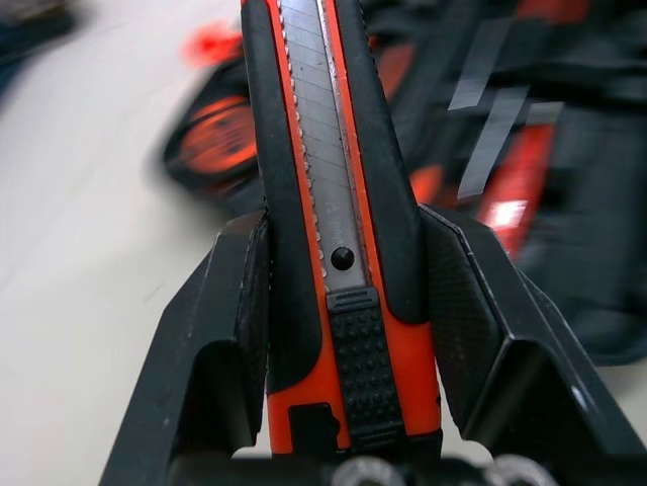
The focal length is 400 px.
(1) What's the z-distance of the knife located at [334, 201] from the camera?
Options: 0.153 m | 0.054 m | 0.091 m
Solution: 0.091 m
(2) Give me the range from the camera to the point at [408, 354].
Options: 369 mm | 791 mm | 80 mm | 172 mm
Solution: 80 mm
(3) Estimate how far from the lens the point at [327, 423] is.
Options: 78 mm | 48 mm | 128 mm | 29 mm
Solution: 78 mm
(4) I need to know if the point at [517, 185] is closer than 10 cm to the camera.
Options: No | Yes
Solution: No
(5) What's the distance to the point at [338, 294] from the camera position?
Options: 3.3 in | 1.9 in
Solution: 3.3 in
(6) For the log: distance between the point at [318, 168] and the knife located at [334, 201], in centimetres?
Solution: 0.9 cm
